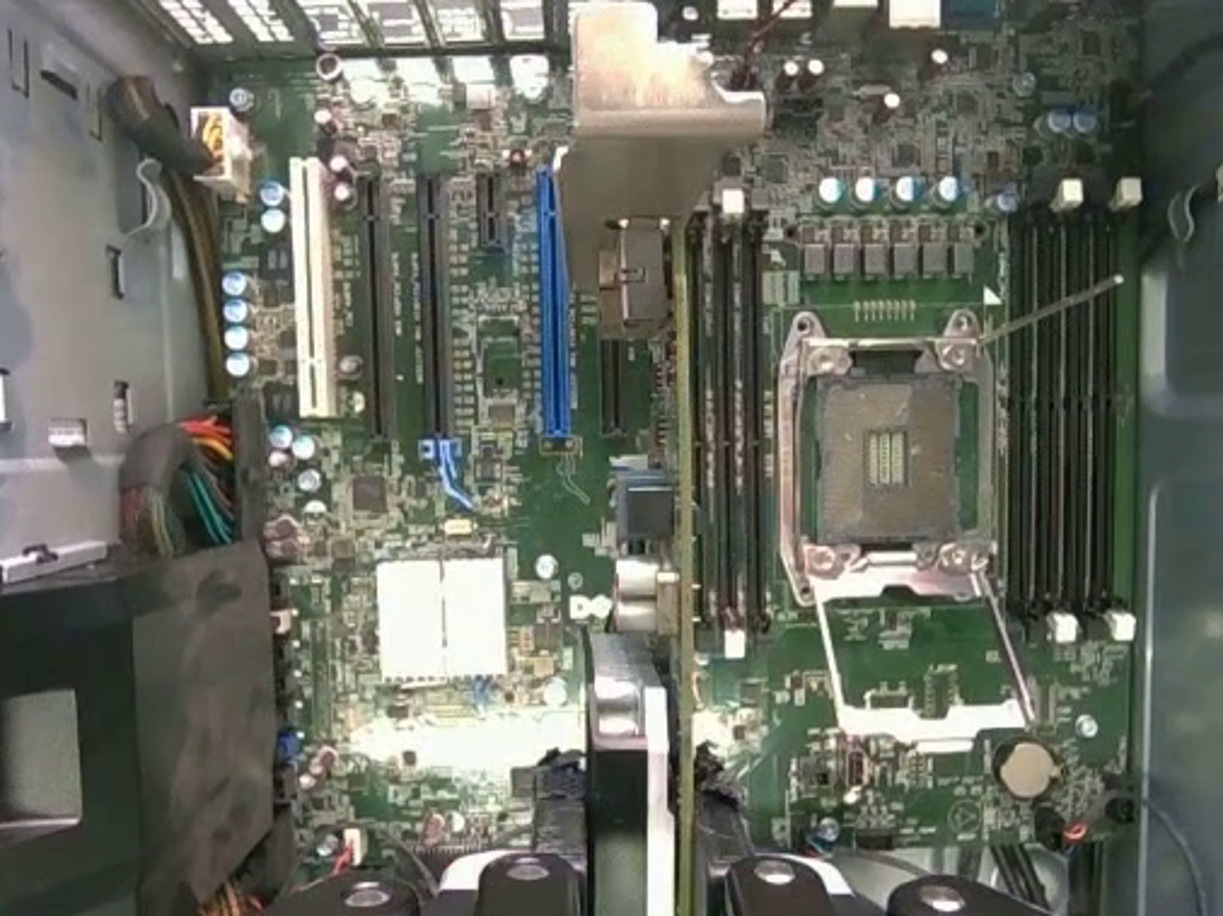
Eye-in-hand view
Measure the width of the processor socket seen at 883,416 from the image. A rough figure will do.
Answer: around 0.08 meters
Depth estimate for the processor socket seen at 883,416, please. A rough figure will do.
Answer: around 0.33 meters
